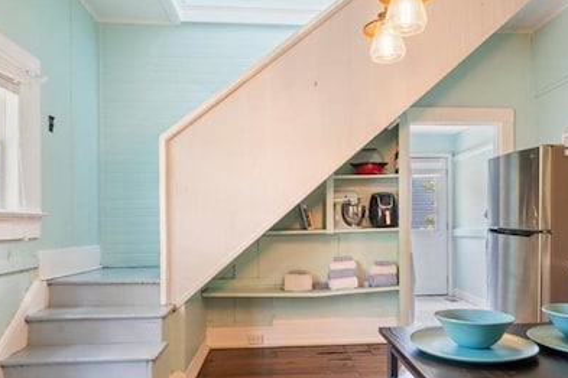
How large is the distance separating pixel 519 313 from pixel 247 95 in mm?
2464

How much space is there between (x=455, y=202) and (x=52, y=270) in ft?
18.0

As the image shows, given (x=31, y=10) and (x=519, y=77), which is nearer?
(x=31, y=10)

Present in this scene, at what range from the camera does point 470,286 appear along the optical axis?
588cm

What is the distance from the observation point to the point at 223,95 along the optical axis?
2.99 meters

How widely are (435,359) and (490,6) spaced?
10.0 ft

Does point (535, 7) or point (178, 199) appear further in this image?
point (535, 7)

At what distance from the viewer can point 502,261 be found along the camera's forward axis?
3182mm

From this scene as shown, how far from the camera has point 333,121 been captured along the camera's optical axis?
307 centimetres

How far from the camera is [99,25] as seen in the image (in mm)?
4157

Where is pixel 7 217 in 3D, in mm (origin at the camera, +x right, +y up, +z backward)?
(-1644, -180, -2650)

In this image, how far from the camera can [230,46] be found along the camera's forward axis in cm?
417

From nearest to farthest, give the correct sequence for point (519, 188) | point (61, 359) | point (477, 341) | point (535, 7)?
1. point (477, 341)
2. point (61, 359)
3. point (519, 188)
4. point (535, 7)

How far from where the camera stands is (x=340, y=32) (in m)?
3.13

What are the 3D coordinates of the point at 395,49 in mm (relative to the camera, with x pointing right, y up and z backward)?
(496, 609, -1922)

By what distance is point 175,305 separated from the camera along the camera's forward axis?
290 cm

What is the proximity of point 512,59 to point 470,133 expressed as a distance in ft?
6.79

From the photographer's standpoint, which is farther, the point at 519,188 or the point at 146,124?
the point at 146,124

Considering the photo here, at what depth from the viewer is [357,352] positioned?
141 inches

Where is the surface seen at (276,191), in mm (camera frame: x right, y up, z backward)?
(-44, -24, -2982)

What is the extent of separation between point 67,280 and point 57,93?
1.41m

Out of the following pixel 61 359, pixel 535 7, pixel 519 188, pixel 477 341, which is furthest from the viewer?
pixel 535 7

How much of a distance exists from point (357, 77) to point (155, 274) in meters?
2.11
